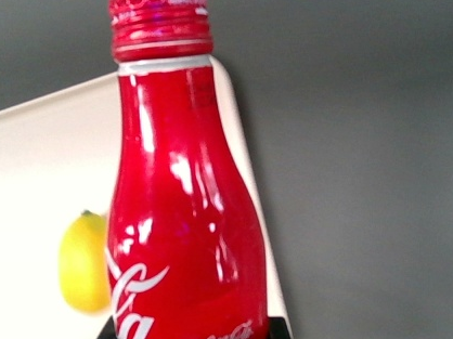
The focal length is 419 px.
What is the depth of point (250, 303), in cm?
12.4
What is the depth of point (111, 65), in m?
0.352
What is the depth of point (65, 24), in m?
0.359
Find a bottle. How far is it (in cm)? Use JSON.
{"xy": [181, 247], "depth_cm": 11.3}
